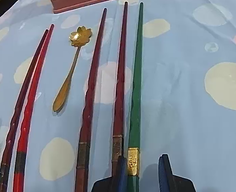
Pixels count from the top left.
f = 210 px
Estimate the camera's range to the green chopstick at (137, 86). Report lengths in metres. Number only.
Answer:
0.173
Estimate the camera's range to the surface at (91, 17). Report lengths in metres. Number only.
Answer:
0.273
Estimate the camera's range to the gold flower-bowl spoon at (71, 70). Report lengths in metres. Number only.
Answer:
0.215
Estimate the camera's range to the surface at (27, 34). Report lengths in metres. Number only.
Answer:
0.304
